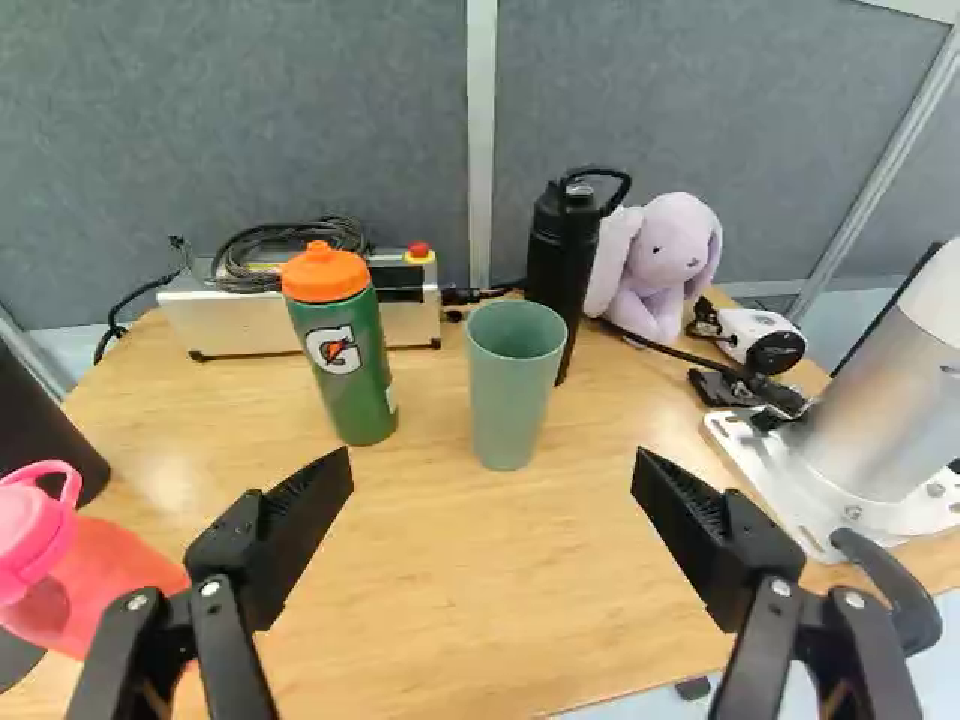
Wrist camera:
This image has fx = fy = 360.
<question>From where this photo was taken, how far away is the green bottle near (x=327, y=285) (metres)? Round it.</question>
<answer>0.28 m</answer>
<question>The green cup near (x=515, y=336): how wide (metres)? Round it.</question>
<answer>0.07 m</answer>
<question>Along its longest axis, how long is the green cup near (x=515, y=336) (metres)? Round it.</question>
<answer>0.17 m</answer>
